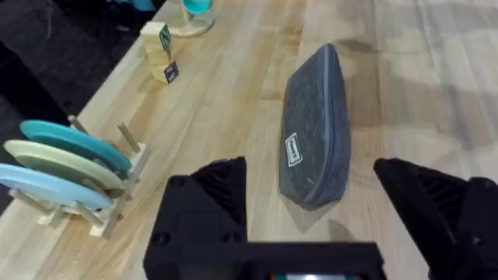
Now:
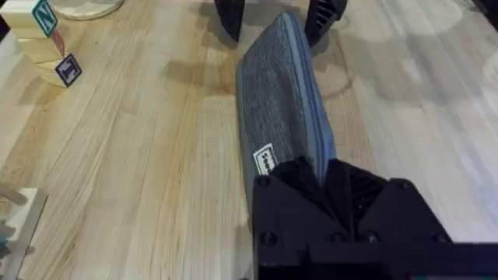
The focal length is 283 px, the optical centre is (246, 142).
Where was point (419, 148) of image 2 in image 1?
[426, 159]
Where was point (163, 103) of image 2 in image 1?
[230, 101]
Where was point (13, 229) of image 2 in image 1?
[132, 165]
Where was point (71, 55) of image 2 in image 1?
[174, 62]
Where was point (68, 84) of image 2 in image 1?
[169, 81]
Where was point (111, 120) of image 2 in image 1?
[194, 109]
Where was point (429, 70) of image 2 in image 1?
[455, 98]
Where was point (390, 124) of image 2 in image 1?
[405, 137]
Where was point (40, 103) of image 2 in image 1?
[150, 92]
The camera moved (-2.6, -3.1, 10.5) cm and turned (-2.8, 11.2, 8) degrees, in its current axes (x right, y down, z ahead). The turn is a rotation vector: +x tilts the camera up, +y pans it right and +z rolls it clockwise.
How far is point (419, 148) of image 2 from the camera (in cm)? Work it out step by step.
Match in image 1: (426, 159)
Lens distortion: small
Corrected for the turn = (426, 159) rotated by (2.8, -11.2, -8) degrees = (356, 125)
Disparity in x = 356 − 419 = -63 px
Pixels from centre = 356 − 246 = 110 px
Depth = (focal length × move right − pixels from centre × move ahead) / disparity = (283 × (-2.6) − 110 × 10.5) / (-63) = (-735.8 − 1155) / (-63) = -1890.8 / (-63) = 30.0 cm
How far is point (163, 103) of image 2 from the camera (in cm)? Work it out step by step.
Match in image 1: (230, 101)
Lens distortion: small
Corrected for the turn = (230, 101) rotated by (2.8, -11.2, -8) degrees = (166, 92)
Disparity in y = 92 − 103 = -11 px
Pixels from centre = 92 − 142 = -50 px
Depth = (focal length × move down − pixels from centre × move ahead) / disparity = (283 × (-3.1) − (-50) × 10.5) / (-11) = (-877.3 − (-525)) / (-11) = -352.3 / (-11) = 32.0 cm
